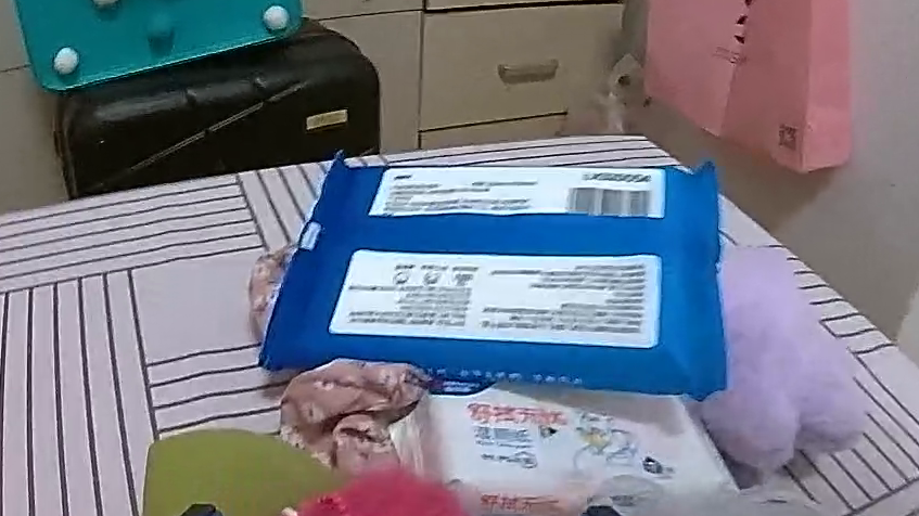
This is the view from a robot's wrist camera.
In a mirrored copy of this image, which would be further left, the green sponge or the blue wipes pack?
A) the green sponge
B) the blue wipes pack
B)
Tracing a straight line with your finger from the blue wipes pack toward the green sponge, do you move right or left?
A) right
B) left
B)
Sweeping your gaze up the frame from its lower edge, which would you notice first, the green sponge or the blue wipes pack?
A) the blue wipes pack
B) the green sponge
B)
